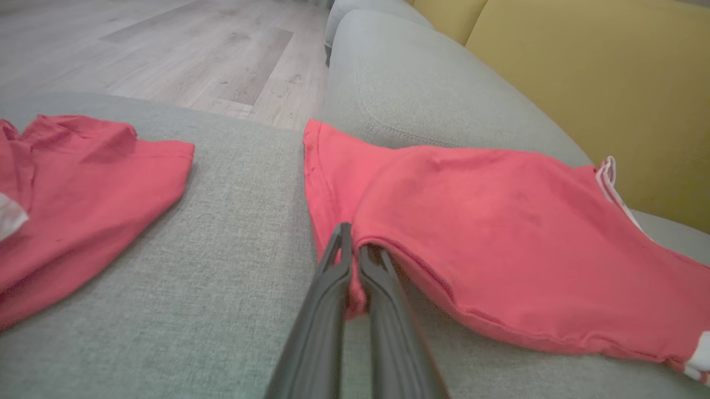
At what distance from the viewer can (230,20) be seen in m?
1.715

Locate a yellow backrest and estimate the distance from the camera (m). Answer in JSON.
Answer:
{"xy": [582, 71], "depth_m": 0.682}

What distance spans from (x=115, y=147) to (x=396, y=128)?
14.24 inches

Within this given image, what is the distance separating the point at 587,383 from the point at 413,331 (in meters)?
0.156

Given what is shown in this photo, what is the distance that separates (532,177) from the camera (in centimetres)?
28.5

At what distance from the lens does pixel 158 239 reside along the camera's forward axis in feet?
0.478

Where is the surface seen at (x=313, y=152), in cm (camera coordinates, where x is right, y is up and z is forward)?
(-3.2, 4.6, 20.9)

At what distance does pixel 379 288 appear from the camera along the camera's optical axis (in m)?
0.077

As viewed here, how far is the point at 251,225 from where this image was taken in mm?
167

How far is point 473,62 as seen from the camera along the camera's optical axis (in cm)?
85.1

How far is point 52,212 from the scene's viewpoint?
5.08 inches

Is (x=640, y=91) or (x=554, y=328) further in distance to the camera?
(x=640, y=91)

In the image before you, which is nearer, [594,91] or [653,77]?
[653,77]

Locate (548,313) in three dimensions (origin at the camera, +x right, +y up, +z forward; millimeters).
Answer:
(120, -64, 165)

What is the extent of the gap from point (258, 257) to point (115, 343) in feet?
0.229

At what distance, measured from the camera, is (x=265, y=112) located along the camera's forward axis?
1.009 metres

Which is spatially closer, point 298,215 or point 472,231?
point 298,215

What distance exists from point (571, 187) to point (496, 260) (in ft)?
0.524
